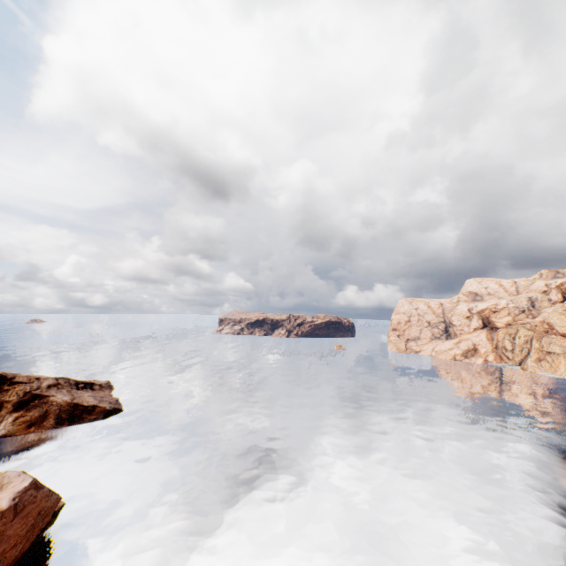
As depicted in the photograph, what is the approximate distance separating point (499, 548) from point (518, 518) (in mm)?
6613

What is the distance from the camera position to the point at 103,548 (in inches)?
1035

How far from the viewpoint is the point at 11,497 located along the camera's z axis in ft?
73.9

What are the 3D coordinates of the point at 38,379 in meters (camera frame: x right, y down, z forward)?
(-46.44, 18.39, 53.75)

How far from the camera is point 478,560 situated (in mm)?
26234

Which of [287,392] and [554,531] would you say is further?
[287,392]

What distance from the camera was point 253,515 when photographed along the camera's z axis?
30953 mm

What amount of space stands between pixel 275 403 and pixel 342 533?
37.0 m

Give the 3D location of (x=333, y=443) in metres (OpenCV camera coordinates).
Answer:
(8.50, 26.82, 47.28)

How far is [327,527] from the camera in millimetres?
29547

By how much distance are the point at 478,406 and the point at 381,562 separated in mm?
55690

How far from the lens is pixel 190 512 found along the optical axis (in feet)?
102

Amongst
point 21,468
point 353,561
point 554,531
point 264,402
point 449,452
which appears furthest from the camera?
point 264,402

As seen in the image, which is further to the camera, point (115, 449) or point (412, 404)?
point (412, 404)

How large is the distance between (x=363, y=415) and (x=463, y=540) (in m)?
31.3

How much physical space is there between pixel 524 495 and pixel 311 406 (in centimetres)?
3717

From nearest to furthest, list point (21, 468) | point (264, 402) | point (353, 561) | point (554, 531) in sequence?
point (353, 561)
point (554, 531)
point (21, 468)
point (264, 402)

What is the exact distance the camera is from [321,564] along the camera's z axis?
83.0ft

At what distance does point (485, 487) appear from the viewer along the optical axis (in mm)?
36812

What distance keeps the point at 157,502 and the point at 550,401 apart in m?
92.1

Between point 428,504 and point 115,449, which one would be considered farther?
point 115,449

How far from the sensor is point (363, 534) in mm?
28766

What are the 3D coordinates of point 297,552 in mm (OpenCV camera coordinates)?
(1367, 25231, 26516)
